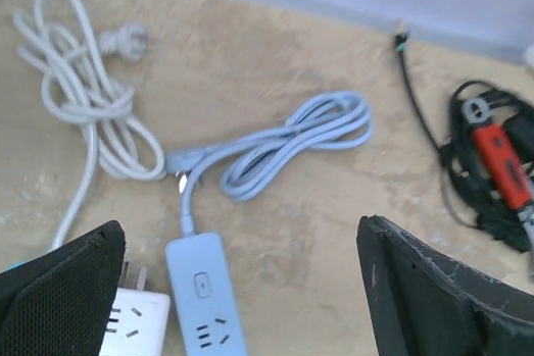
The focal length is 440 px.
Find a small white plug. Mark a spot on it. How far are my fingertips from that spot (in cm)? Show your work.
Where the fingertips would meet: pixel (247, 223), depth ≈ 14.8 cm
Small white plug: pixel (122, 41), depth ≈ 38.8 cm
Forward = object depth - fingertip depth = 38.8 - 14.8 = 24.0 cm
Right of the fingertips ≈ -12.5 cm
Down from the fingertips ≈ -12.2 cm
Total distance = √(forward² + right² + down²) = √(24.0² + (-12.5)² + (-12.2)²) = 29.7 cm
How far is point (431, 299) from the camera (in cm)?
8.9
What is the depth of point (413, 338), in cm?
9.9
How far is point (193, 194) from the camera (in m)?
0.39
